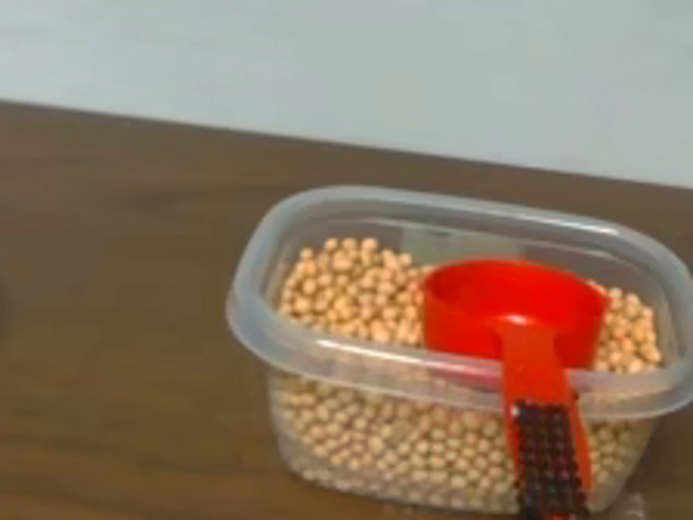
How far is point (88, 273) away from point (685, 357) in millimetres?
~272 millimetres.
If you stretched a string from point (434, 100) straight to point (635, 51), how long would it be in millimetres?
~122 millimetres.
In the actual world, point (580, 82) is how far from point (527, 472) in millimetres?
~388 millimetres.
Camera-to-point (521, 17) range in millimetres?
~576 millimetres.
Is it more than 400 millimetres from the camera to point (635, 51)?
Yes.
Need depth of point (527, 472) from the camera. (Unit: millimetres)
~250 millimetres.
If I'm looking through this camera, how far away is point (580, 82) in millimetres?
~591 millimetres.
